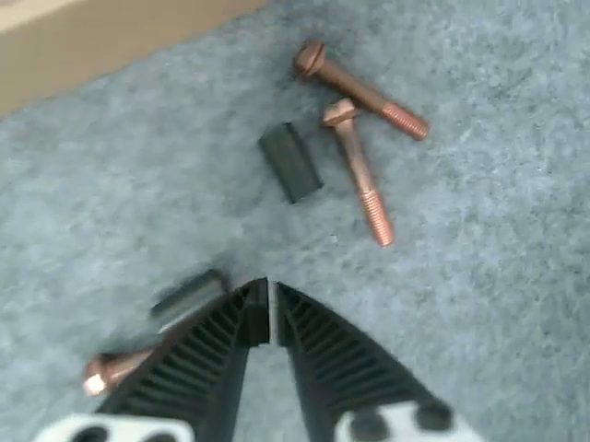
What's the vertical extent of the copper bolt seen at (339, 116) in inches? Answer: 0.6 in
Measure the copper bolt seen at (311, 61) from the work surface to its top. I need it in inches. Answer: 0.6 in
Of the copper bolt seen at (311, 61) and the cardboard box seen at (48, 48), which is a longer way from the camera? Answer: the copper bolt
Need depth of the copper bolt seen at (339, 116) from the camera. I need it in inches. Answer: 7.6 in
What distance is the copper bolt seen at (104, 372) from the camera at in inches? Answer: 7.3 in
